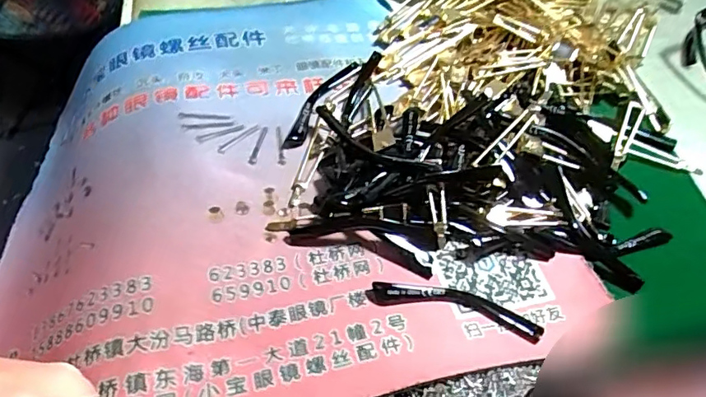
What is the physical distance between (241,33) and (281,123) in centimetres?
7.1

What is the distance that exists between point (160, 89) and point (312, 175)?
97 millimetres

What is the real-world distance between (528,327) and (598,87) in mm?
169

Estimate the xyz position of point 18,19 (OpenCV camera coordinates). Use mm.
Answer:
(-595, -318, 971)

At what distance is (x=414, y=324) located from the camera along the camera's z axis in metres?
0.232

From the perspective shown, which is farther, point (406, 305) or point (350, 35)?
point (350, 35)

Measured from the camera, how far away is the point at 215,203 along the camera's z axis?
255mm

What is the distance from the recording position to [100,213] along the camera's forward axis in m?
0.255

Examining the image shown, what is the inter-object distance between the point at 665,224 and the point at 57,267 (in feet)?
0.982

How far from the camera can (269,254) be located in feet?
0.815

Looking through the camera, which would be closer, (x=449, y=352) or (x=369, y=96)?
(x=449, y=352)

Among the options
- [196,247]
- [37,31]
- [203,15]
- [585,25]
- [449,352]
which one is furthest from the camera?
[37,31]

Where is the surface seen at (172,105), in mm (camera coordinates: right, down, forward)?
(-94, -48, 284)

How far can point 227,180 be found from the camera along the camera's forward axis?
265mm

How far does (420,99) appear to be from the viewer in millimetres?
308

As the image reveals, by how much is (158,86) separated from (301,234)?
118 millimetres

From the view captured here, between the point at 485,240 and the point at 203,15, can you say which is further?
the point at 203,15

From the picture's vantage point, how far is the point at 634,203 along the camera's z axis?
0.940ft

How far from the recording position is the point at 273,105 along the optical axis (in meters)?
0.294

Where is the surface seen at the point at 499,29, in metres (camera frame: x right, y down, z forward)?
(0.092, -0.107, 0.345)

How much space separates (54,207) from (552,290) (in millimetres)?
251

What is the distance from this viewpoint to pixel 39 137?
1.126 metres

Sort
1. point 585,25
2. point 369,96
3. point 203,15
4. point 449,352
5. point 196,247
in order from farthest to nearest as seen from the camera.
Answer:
1. point 585,25
2. point 203,15
3. point 369,96
4. point 196,247
5. point 449,352
